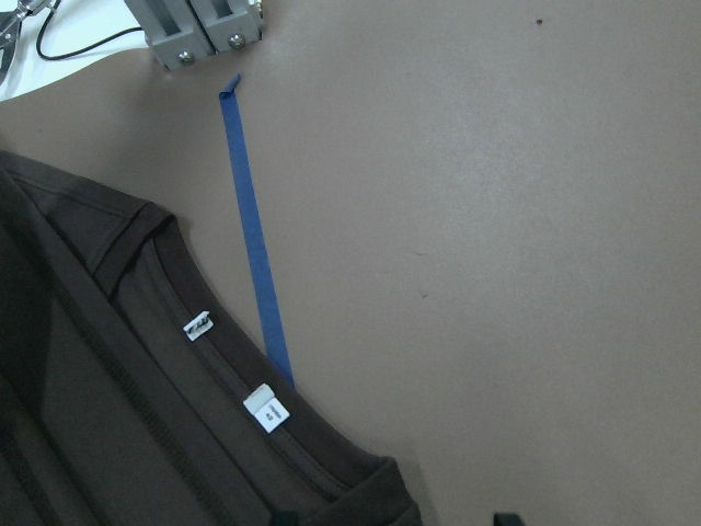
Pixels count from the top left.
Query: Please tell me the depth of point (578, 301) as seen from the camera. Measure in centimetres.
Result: 23
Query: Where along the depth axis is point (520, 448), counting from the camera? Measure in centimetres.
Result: 21
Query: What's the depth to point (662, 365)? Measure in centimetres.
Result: 21
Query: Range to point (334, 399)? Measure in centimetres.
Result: 23
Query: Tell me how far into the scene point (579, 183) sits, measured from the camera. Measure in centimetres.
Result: 25
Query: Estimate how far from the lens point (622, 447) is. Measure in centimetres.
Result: 20
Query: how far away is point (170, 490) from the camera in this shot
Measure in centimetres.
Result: 22
